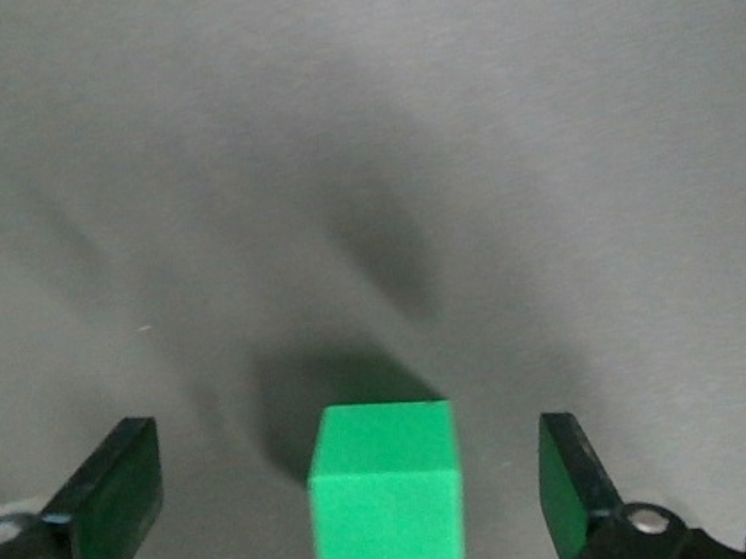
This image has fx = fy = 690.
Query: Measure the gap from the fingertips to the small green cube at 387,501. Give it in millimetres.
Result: 13 mm
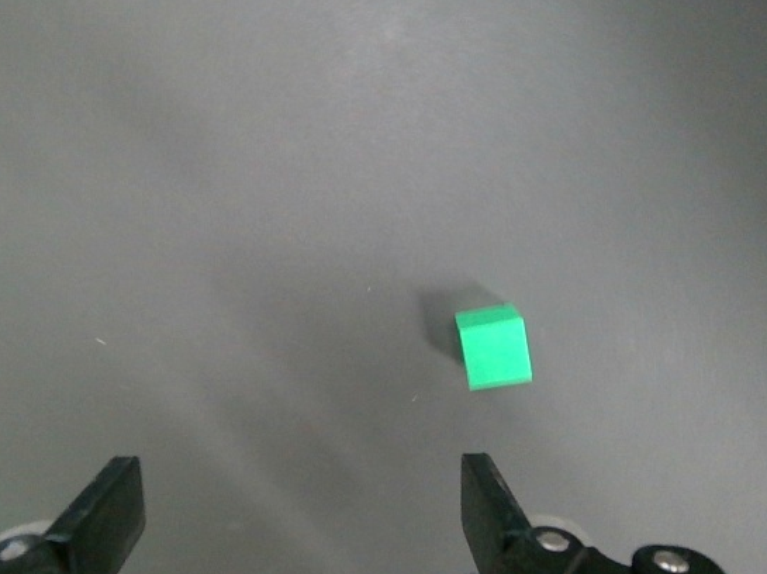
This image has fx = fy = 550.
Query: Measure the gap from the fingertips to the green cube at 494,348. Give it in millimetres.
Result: 171 mm
